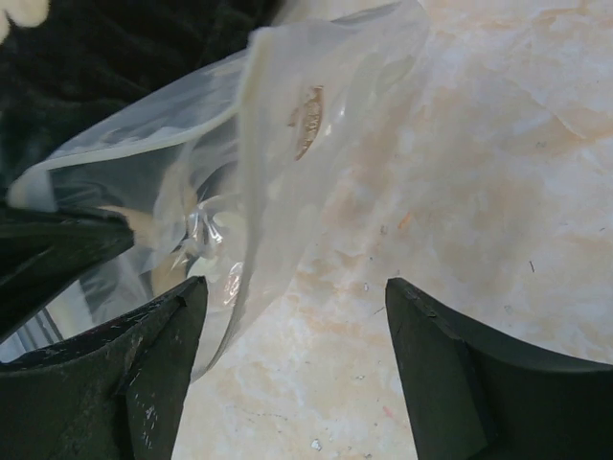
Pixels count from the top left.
Query: In terms of depth, which comes first from the camera: the surface at <440, 34> or the surface at <442, 333>? Answer in a sentence.
Result: The surface at <442, 333> is closest.
Query: Please report the distance between the lens and the surface at <306, 379>. Roughly is fine. Tell me briefly.
Result: Close to 12 in.
Query: I want to know how far the surface at <538, 191> is from the camera. Roughly is fine. Answer in a sentence.
Result: The depth is 10 in.
Query: Is the distance from the camera to the surface at <465, 26> greater than the distance to the surface at <570, 27>?
Result: Yes.
Query: How far does the camera sit from the surface at <477, 323>? Roughly is fine. Answer in a sentence.
Result: The surface at <477, 323> sits about 4 in away.
